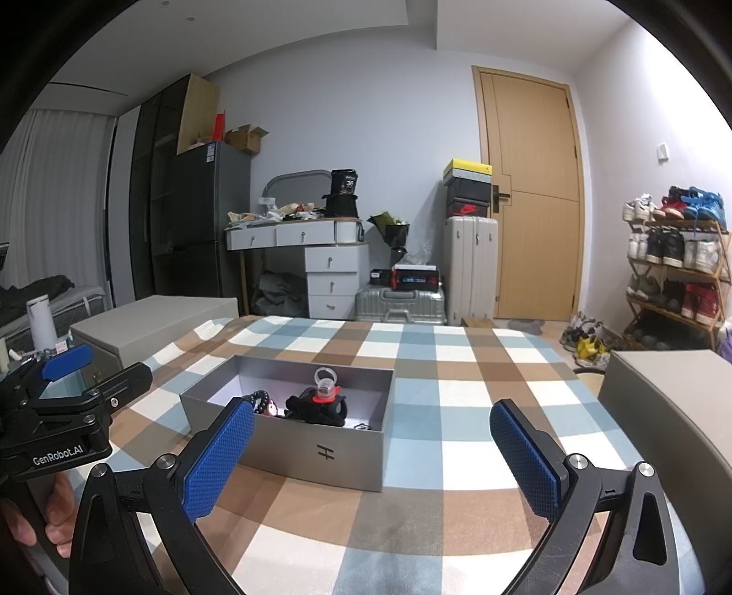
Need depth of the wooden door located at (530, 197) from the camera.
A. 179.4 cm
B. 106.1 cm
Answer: A. 179.4 cm
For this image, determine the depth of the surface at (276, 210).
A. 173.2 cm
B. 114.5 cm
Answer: A. 173.2 cm
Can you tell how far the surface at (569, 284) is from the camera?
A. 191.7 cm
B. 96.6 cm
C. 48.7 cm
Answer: A. 191.7 cm
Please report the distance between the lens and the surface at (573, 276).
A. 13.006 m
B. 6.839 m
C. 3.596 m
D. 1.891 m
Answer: D. 1.891 m
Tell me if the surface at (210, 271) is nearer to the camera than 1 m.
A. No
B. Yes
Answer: A. No
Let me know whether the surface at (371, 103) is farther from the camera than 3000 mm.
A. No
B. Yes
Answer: A. No
